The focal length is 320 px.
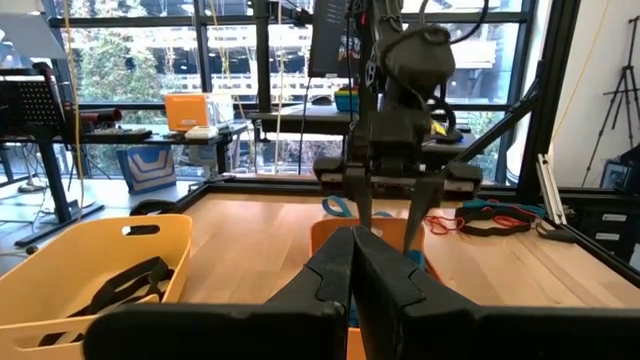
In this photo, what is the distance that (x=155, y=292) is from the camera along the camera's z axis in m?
0.362

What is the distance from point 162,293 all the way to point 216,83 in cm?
331.4

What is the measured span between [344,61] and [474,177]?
0.830 meters

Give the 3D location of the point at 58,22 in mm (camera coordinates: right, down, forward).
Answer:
(-2270, -1378, 2748)

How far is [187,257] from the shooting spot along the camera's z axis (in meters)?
0.387

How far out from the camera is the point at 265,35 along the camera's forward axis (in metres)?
1.061

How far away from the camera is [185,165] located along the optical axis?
10.828 feet

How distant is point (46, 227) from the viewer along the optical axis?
229.9cm

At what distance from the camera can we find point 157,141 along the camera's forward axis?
6.451 ft

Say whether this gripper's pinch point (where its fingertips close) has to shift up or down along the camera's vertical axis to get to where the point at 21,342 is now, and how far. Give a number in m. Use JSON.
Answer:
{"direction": "down", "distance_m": 0.105}

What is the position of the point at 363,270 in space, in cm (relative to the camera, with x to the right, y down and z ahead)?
(1.1, 2.3, 8.4)

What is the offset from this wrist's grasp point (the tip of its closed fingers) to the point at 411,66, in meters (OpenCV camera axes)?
(0.083, -0.141, 0.228)

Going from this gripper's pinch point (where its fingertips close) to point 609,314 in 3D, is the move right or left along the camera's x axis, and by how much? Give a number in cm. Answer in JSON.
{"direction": "right", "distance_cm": 2.1}

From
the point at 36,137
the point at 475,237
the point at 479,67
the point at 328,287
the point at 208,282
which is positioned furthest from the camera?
the point at 479,67

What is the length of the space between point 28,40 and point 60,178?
128.9 centimetres

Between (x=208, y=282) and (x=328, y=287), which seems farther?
(x=208, y=282)

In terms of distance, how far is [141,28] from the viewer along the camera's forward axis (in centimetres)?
317.2

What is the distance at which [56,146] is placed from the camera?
2.180 m

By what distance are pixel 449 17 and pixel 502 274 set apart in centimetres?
329.7

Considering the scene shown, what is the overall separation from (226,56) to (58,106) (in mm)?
1728

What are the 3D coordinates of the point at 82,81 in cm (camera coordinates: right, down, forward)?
(-250.7, -105.9, 333.4)

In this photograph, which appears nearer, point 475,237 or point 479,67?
point 475,237

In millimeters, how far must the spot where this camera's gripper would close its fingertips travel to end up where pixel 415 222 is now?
249

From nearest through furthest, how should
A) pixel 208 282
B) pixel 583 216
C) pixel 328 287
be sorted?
pixel 328 287 < pixel 208 282 < pixel 583 216

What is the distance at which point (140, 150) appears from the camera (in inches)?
121.25

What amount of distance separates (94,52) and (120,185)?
4.511ft

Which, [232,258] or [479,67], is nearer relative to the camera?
[232,258]
